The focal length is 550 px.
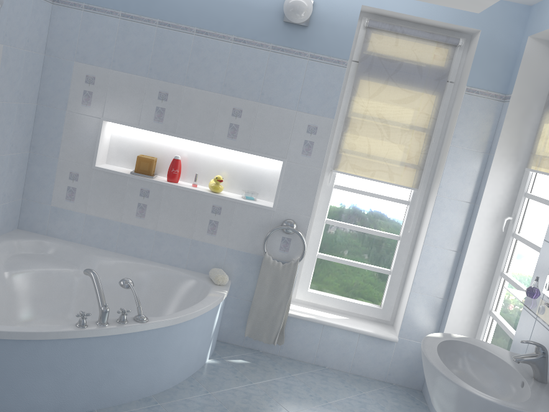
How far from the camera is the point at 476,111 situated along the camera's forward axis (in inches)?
139

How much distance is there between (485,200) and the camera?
138 inches

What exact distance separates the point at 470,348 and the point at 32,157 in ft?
9.82

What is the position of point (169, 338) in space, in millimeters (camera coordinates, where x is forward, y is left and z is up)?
(2990, 570, -715)

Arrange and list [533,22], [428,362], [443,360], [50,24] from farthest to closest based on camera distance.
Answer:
[50,24] → [533,22] → [443,360] → [428,362]

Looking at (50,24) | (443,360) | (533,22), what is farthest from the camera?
(50,24)

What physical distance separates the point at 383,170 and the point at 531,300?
64.1 inches

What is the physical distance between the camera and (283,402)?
3.26 meters

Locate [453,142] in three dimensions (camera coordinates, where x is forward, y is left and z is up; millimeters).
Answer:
(3561, -1149, 410)

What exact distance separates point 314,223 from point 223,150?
0.82 metres

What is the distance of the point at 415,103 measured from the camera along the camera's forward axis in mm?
3702

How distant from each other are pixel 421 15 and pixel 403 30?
0.55 ft

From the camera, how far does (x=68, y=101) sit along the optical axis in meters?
3.67

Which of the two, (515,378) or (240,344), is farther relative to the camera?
(240,344)

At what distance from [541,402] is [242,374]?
6.26 feet

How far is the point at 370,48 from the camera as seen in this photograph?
3.66 m

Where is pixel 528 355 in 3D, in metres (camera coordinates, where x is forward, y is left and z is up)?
(2.18, -0.99, -0.58)

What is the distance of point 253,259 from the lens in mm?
3765

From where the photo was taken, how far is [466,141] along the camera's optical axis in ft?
11.7

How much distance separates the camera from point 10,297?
3.28m

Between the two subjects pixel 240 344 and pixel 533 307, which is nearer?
pixel 533 307

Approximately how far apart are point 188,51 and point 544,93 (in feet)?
7.34

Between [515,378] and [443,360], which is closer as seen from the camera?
[515,378]
